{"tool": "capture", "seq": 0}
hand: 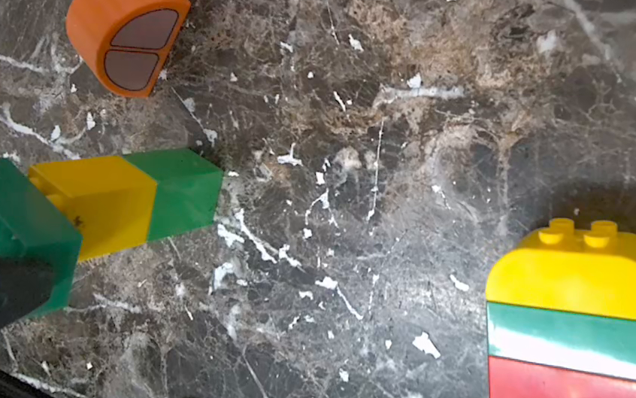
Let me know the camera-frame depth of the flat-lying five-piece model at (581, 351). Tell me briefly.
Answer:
161 mm.
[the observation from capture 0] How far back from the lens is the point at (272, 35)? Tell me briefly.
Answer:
It's roughly 267 mm from the lens.
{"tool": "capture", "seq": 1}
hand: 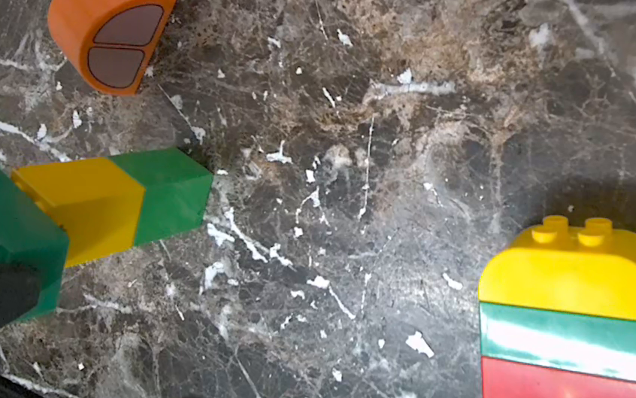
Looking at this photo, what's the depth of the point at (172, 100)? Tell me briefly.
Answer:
Roughly 311 mm.
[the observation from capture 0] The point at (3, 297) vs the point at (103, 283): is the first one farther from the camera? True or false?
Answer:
False.
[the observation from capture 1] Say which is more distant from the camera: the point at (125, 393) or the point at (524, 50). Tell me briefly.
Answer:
My answer is the point at (125, 393).
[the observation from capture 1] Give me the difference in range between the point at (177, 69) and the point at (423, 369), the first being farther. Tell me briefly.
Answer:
by 67 mm
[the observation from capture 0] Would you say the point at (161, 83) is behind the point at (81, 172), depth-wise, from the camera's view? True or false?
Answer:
True.
